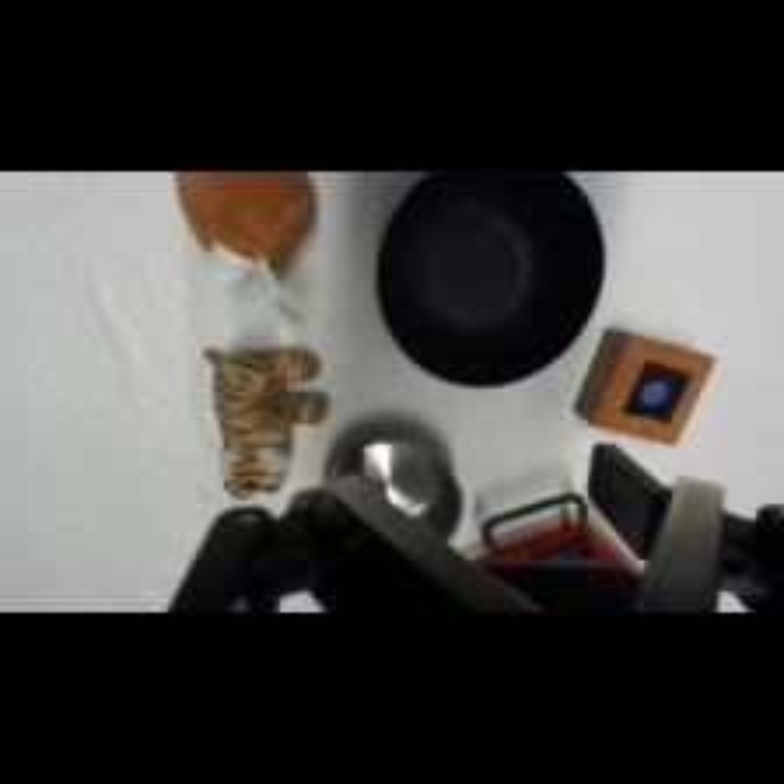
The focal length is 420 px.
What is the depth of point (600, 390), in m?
0.40
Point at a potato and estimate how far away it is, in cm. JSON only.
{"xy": [246, 211], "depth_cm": 28.6}
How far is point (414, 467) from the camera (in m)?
0.43
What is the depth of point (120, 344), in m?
0.38
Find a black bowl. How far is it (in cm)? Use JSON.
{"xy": [491, 274], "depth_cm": 37.9}
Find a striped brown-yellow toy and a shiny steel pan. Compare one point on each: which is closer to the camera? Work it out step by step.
Striped brown-yellow toy: at (264, 414), depth ≈ 35.0 cm
Shiny steel pan: at (393, 481), depth ≈ 43.5 cm
Depths: 35.0 < 43.5
Closer to the camera: striped brown-yellow toy
